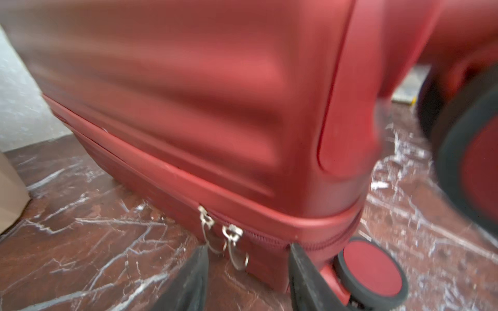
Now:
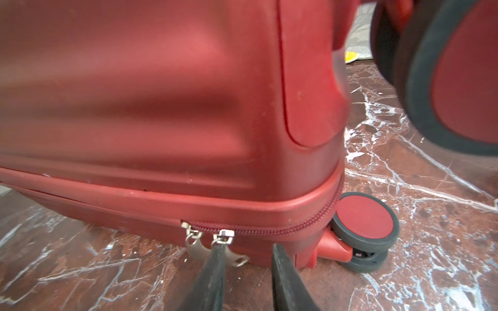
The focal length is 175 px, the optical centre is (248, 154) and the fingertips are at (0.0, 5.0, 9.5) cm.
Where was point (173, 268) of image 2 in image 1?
[196, 240]
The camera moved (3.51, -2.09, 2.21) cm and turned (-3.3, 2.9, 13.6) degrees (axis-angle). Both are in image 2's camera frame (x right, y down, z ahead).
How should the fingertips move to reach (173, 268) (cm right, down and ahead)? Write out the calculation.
Same point in image 1: (196, 240)
Lens distortion: small
Corrected for the turn = (196, 240) rotated by (3.3, -2.9, -13.6) degrees = (208, 240)
Parallax in x = 208 - 173 = 35 px
Pixels from centre = 208 - 248 = -40 px
Depth = (focal length * move right - pixels from centre * move ahead) / parallax = (175 * 3.51 - (-40) * 2.21) / 35 = (614.25 - (-88.4)) / 35 = 702.65 / 35 = 20.1 cm
Right of the camera ~ -8.6 cm
Down from the camera ~ 12.2 cm
Offset = (right, down, depth) - fingertips = (-8.6, 12.2, 20.1) - (0.0, 5.0, 9.5) = (-8.6, 7.2, 10.6) cm
Is that point where the fingertips would close? no
